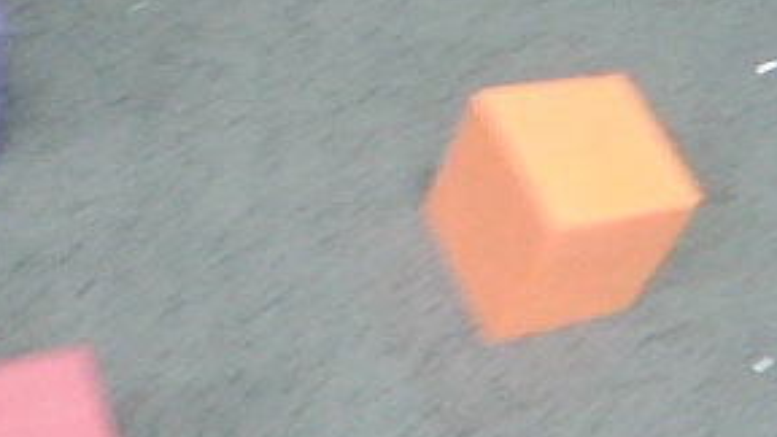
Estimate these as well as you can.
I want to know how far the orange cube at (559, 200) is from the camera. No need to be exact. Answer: 41cm or so.
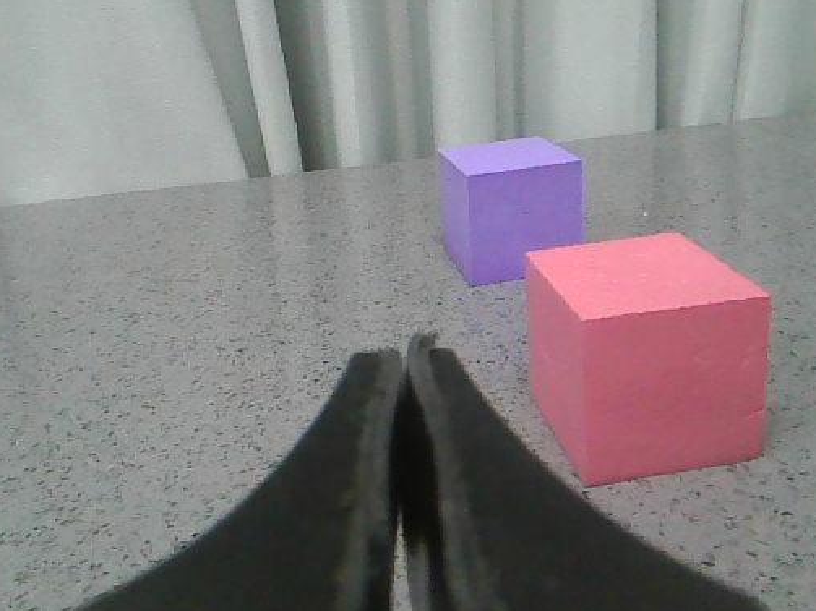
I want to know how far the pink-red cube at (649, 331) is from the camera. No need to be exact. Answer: 24cm or so.
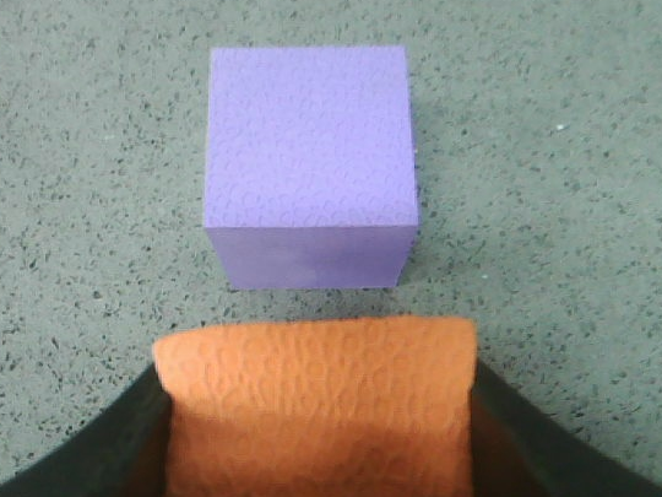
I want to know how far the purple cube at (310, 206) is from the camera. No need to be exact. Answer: 17cm or so.
